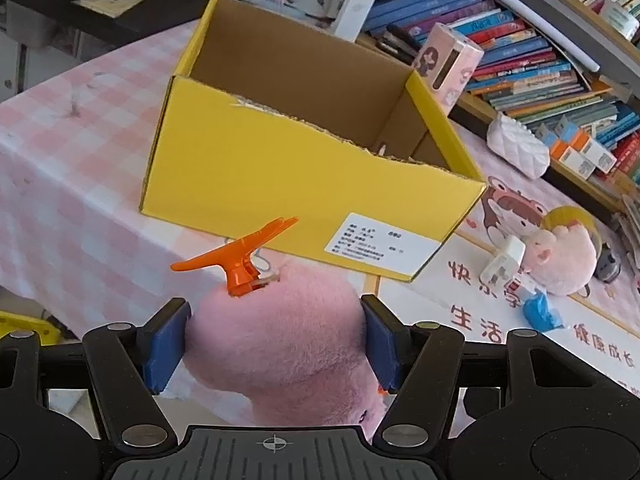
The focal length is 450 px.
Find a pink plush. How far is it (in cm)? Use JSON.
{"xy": [286, 344], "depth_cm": 12.0}
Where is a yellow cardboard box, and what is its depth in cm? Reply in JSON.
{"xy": [282, 118], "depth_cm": 26.9}
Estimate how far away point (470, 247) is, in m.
0.460
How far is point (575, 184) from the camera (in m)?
0.757
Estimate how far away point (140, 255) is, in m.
0.316
